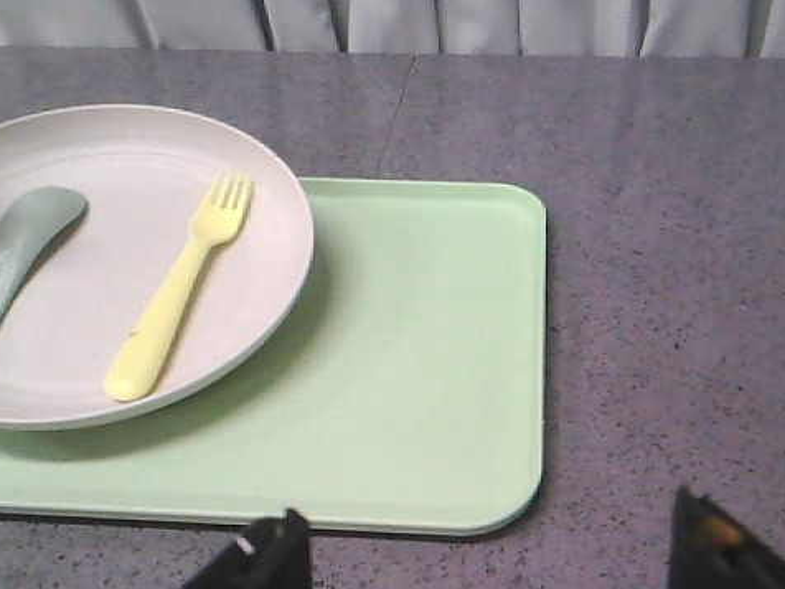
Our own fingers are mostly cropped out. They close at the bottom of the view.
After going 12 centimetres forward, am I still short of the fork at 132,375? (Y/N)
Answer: Y
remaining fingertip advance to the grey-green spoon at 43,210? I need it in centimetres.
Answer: The forward offset of the grey-green spoon at 43,210 from the gripper's fingertips along the gripper's pointing direction is 36.2 centimetres.
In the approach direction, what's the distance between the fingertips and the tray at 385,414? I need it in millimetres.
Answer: For the fingertips to be even with the tray at 385,414, the arm must advance 255 millimetres.
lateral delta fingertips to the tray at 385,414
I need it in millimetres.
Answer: The arm's lateral step to align the jaws with the tray at 385,414 is 46 millimetres to the left.
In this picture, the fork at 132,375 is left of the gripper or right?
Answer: Relative to my fingers, the fork at 132,375 is on my left.
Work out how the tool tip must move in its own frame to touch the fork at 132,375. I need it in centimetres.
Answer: The fingertips will meet the fork at 132,375 after a gripper-frame move of 17.3 centimetres to the left, 8.5 centimetres down and 27.8 centimetres forward.
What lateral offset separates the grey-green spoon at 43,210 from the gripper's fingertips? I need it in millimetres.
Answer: To line the gripper up with the grey-green spoon at 43,210, it needs to move 247 millimetres to the left.
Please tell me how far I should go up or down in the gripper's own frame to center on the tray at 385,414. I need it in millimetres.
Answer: The TCP, moving up or down in the gripper frame to center on the tray at 385,414, needs to go 96 millimetres down.
